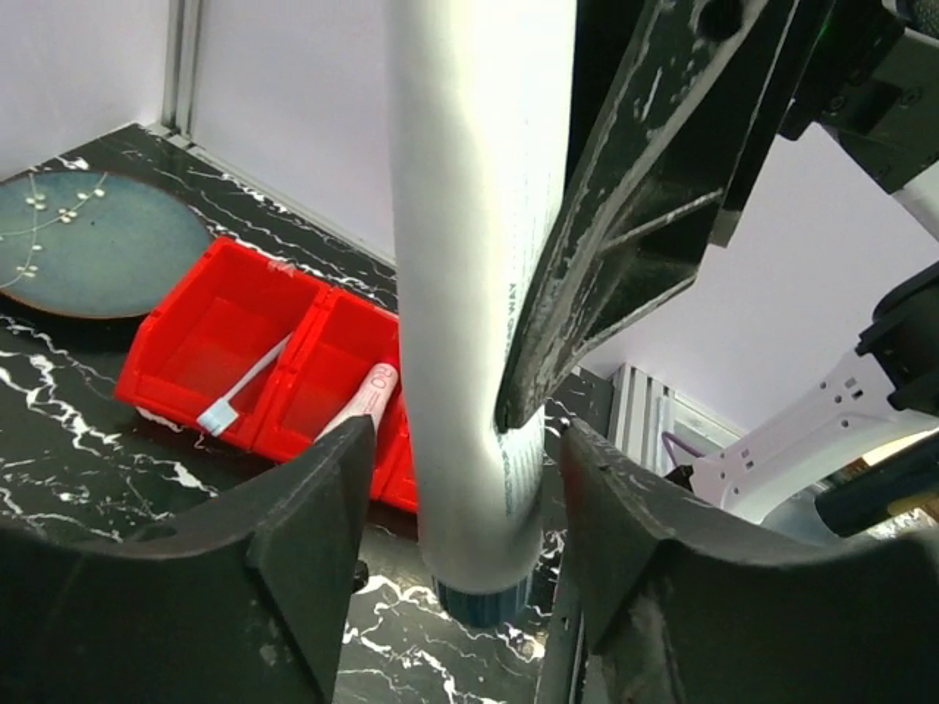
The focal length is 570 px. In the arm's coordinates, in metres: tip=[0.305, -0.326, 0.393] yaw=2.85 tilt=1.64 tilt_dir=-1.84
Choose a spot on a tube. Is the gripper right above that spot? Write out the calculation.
Tube: at (480, 69)
Spot straight below the gripper: (464, 431)
Offset right in the picture ≈ -0.036 m (measured parallel to the ground, though from here the point appears right of the landing spot)
Offset up in the picture ≈ -0.014 m (measured parallel to the ground, though from here the point appears above the landing spot)
Picture right, in the arm's axes = (cos(yaw), sin(yaw)) = (cos(2.85), sin(2.85)) = (-0.958, 0.287)
Picture up, in the arm's axes = (-sin(yaw), cos(yaw)) = (-0.287, -0.958)
Move = offset right × picture right + offset up × picture up = -0.036 × (-0.958, 0.287) + (-0.014) × (-0.287, -0.958) = (0.039, 0.003) m
Target = tip + move = (0.305, -0.326) + (0.039, 0.003) = (0.344, -0.323) m
Distance to move = √(0.039² + 0.003²) = 0.039 m
Lined up (within 0.02 m)? 0.039 ≥ 0.02, so no
